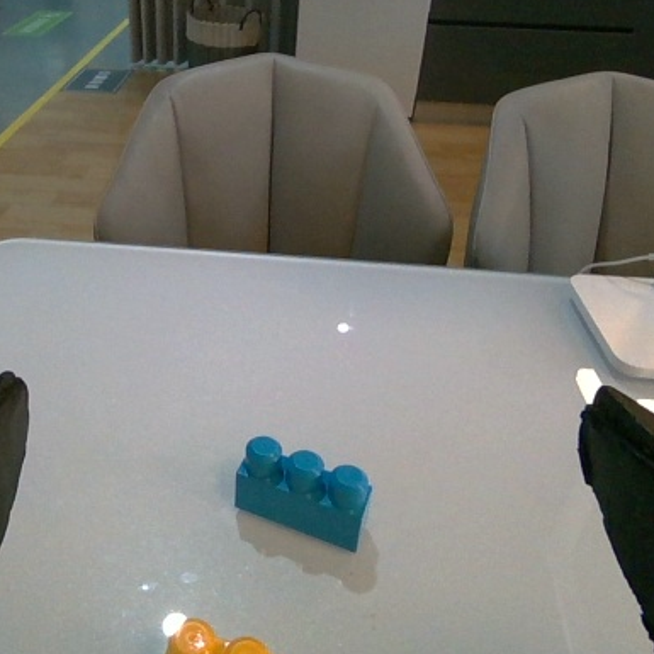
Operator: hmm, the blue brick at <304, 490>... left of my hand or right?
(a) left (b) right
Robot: (b)
